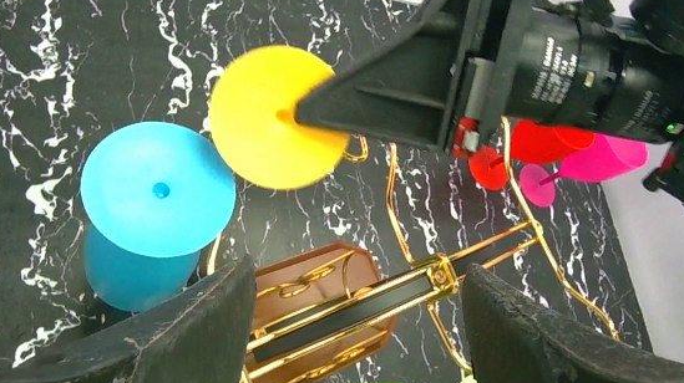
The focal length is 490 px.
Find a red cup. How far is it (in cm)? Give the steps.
Pixel: (538, 144)
Endpoints: (511, 139), (584, 150)
Span in the image = sqrt((584 - 511)^2 + (150 - 139)^2) = 74 px
True span ≈ 9.6 cm
Distance from the camera = focal length * true span / span in the image = 490 * 9.6 / 74 = 63.6 cm
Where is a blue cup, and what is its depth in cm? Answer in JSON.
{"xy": [131, 281], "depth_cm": 29.3}
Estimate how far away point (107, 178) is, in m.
0.24
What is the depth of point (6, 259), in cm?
44.1
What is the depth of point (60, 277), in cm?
45.5
